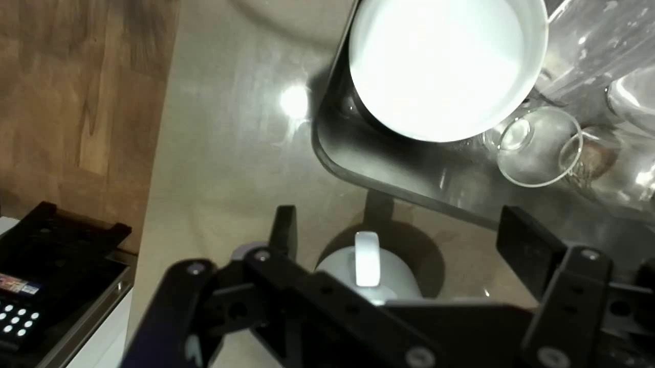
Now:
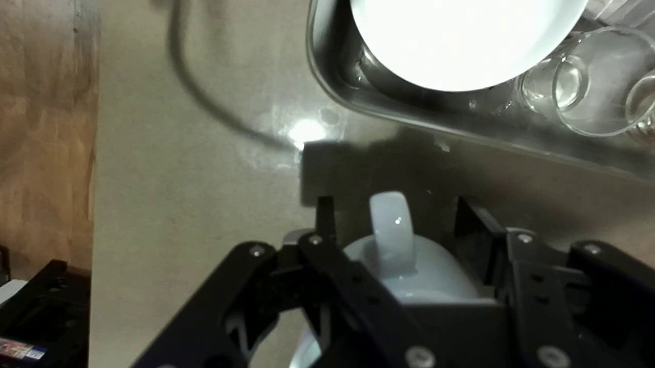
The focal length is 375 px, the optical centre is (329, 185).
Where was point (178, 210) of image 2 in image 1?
[208, 229]
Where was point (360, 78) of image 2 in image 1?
[351, 108]
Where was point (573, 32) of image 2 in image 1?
[524, 104]
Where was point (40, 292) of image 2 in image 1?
[32, 232]
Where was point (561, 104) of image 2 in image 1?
[510, 147]
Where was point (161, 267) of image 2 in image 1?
hidden
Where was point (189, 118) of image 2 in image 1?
[224, 169]
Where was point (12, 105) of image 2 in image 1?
[4, 46]
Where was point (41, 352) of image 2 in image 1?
[35, 288]
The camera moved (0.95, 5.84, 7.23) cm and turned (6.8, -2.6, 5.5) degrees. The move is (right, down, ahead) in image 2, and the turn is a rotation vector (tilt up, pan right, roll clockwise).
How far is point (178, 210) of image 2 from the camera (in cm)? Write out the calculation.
Match in image 1: (208, 229)
Lens distortion: small
Corrected for the turn = (208, 229) rotated by (-6.8, 2.6, -5.5) degrees = (231, 285)
Parallax in y = 285 - 210 = 75 px
Pixels from centre = 285 - 185 = 100 px
Depth = (focal length * move down - pixels from centre * move ahead) / parallax = (375 * 5.84 - 100 * 7.23) / 75 = (2190 - 723) / 75 = 1467 / 75 = 19.6 cm
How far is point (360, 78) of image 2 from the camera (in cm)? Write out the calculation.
Match in image 1: (351, 108)
Lens distortion: small
Corrected for the turn = (351, 108) rotated by (-6.8, 2.6, -5.5) degrees = (362, 151)
Parallax in y = 151 - 78 = 73 px
Pixels from centre = 151 - 185 = -34 px
Depth = (focal length * move down - pixels from centre * move ahead) / parallax = (375 * 5.84 - (-34) * 7.23) / 73 = (2190 - (-245.82)) / 73 = 2435.82 / 73 = 33.4 cm
